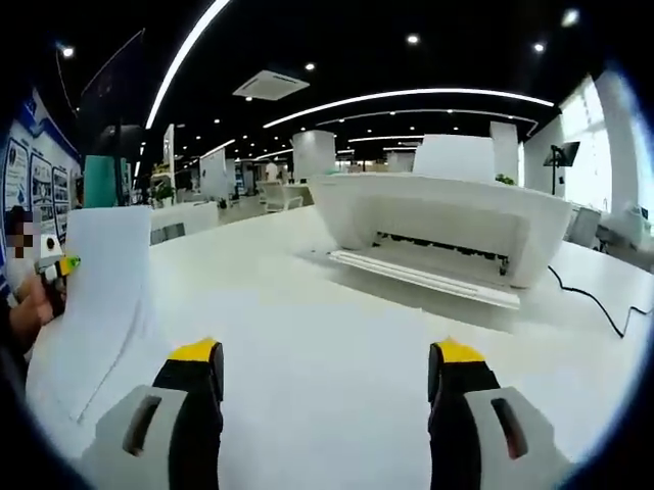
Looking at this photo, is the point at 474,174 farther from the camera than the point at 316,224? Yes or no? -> no
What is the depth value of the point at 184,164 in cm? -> about 437.2 cm
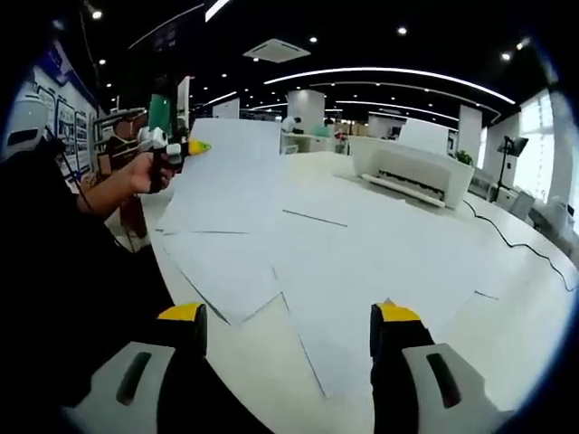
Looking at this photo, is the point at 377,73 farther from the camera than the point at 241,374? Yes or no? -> yes
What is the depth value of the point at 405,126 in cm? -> about 66.0 cm
